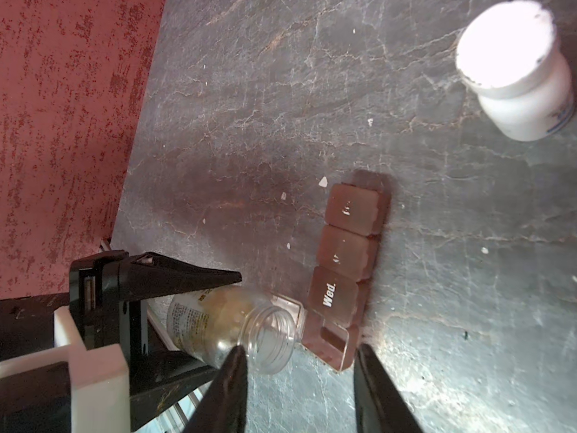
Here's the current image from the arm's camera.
<question>Estimate the real-world distance between pixel x=195, y=355 and pixel x=144, y=260. Answer in millimeters. Roughly is fine. Don't use digits.</question>
<answer>Seventy-two millimetres</answer>
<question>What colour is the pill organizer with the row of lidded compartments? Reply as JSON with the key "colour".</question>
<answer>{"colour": "brown"}</answer>
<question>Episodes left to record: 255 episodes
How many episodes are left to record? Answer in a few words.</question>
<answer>255 episodes</answer>
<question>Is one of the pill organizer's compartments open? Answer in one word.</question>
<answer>Yes</answer>
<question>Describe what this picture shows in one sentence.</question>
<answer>A black gripper holds a clear, open container tilted over the open end compartment of a brown pill organizer on a grey stone-like surface, with a white bottle nearby.</answer>
<question>Order pixel x=352, y=181 and pixel x=522, y=309 by distance to the camera: which is closest?</question>
<answer>Pixel x=522, y=309</answer>
<question>which one closer to camera, the capped white bottle seen at x=516, y=74 or the long brown box seen at x=352, y=209?</question>
<answer>The capped white bottle</answer>
<question>Give the 3D distance separating the capped white bottle seen at x=516, y=74 and the long brown box seen at x=352, y=209. Answer in millimeters. Roughly is fine. Don't use digits.</question>
<answer>One hundred twenty millimetres</answer>
